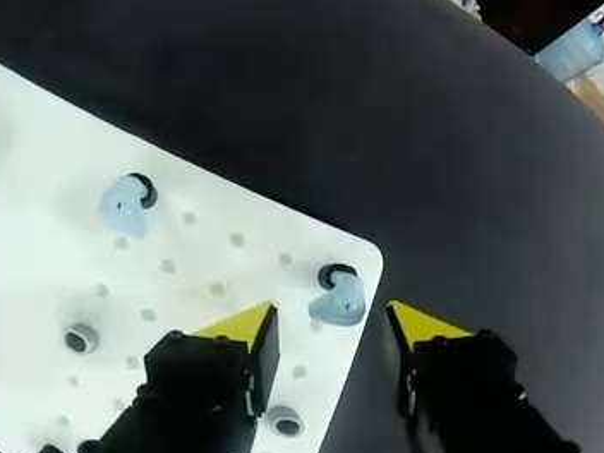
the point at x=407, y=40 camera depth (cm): 18.2
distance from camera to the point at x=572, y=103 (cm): 22.2
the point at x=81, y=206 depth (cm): 12.2
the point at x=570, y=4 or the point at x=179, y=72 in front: point at x=179, y=72
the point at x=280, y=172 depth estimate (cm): 15.1
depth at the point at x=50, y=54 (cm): 12.8
